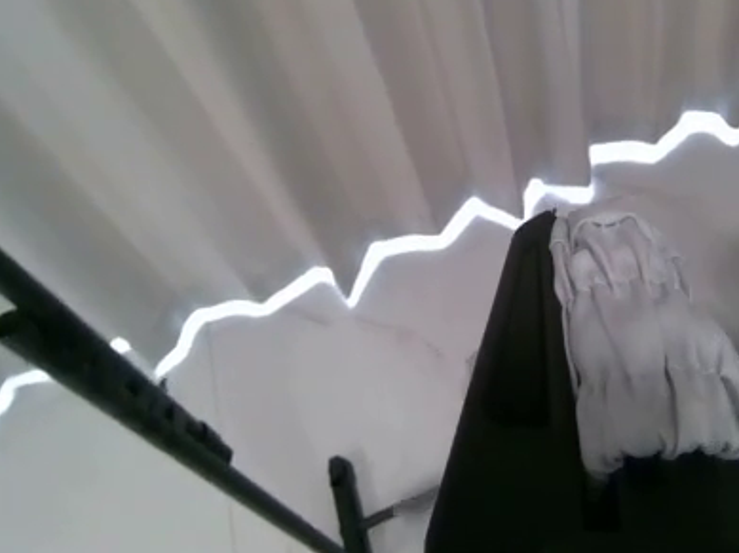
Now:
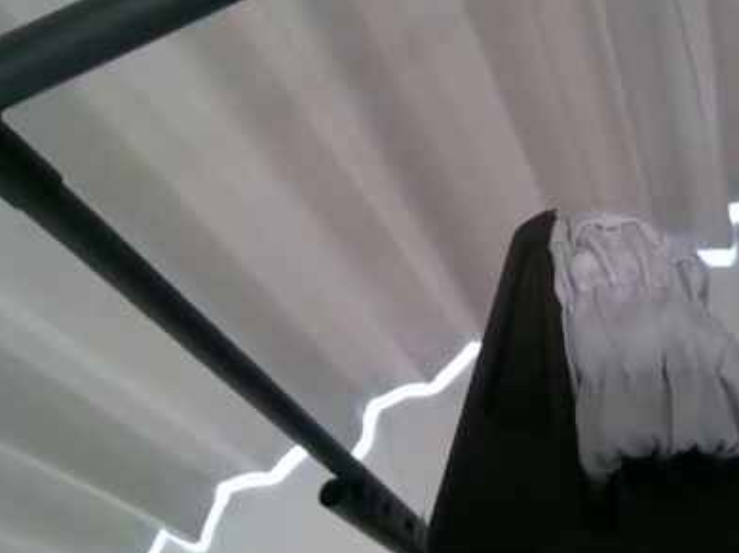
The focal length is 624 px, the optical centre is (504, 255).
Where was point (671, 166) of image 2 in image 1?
[531, 89]
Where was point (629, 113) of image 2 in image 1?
[487, 21]
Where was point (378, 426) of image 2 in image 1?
[199, 338]
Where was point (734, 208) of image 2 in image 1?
[594, 149]
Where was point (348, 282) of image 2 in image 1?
[163, 170]
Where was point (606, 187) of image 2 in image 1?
[462, 102]
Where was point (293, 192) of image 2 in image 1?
[91, 51]
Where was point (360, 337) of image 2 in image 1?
[179, 237]
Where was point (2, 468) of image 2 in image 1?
out of view
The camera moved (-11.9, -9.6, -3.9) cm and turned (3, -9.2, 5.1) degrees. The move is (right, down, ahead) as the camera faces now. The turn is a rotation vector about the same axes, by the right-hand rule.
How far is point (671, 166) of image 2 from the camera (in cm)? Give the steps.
In image 1: (531, 89)
Lens distortion: small
Without the rotation = (531, 89) rotated by (-3, 9.2, -5.1) degrees = (618, 115)
Disparity in x = 618 - 671 = -53 px
Pixels from centre = 618 - 504 = 114 px
Depth = (focal length * move right - pixels from centre * move ahead) / disparity = (624 * (-11.9) - 114 * (-3.9)) / (-53) = (-7425.6 - (-444.6)) / (-53) = -6981 / (-53) = 131.7 cm
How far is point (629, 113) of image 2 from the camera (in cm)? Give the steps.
In image 1: (487, 21)
Lens distortion: small
Without the rotation = (487, 21) rotated by (-3, 9.2, -5.1) degrees = (568, 54)
Disparity in x = 568 - 629 = -61 px
Pixels from centre = 568 - 504 = 64 px
Depth = (focal length * move right - pixels from centre * move ahead) / disparity = (624 * (-11.9) - 64 * (-3.9)) / (-61) = (-7425.6 - (-249.6)) / (-61) = -7176 / (-61) = 117.6 cm
